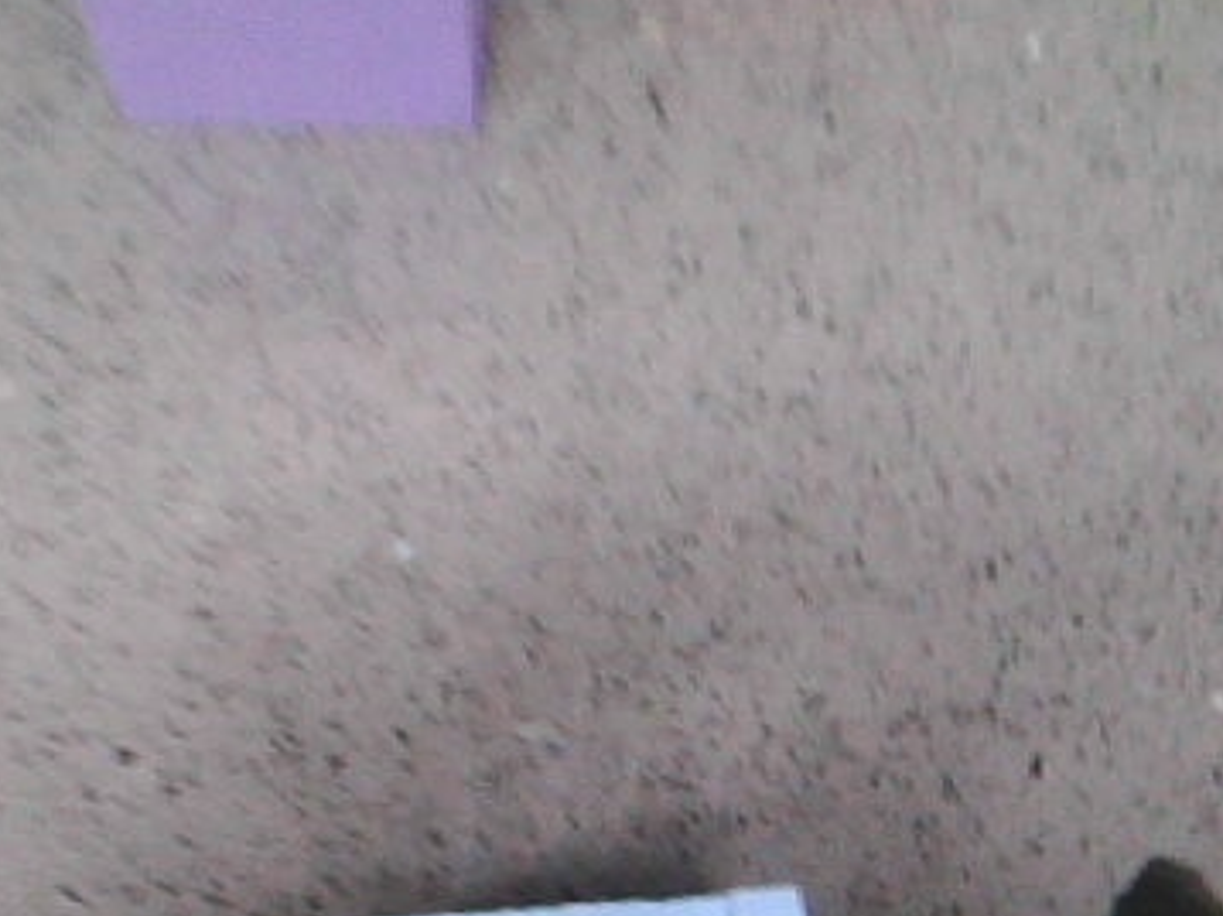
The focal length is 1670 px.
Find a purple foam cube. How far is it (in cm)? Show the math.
Pixel: (203, 42)
Edges: (93, 42), (483, 42)
Apparent size = 483 - 93 = 390 px
Real size: about 6.1 cm
Depth = focal length * real size / apparent size = 1670 * 6.1 / 390 = 26.1 cm
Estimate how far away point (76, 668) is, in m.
0.256
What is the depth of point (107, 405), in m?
0.269
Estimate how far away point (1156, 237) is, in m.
0.274
